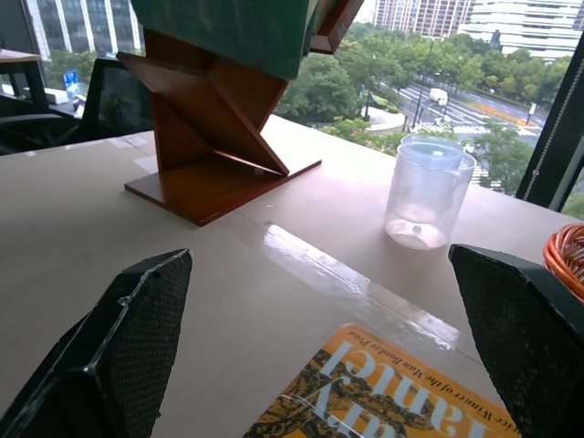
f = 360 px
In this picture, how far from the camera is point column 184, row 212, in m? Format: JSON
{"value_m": 0.442}
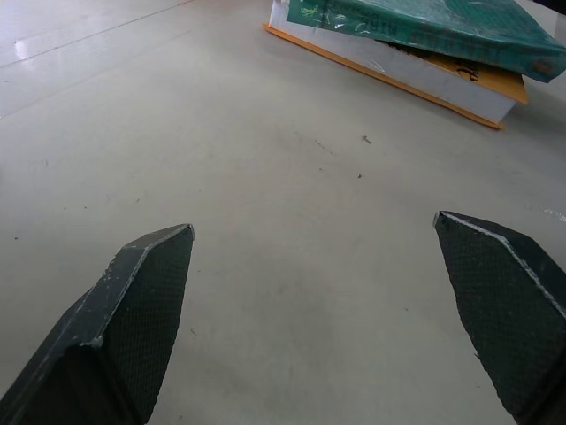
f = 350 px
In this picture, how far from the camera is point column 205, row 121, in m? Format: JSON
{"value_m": 0.205}
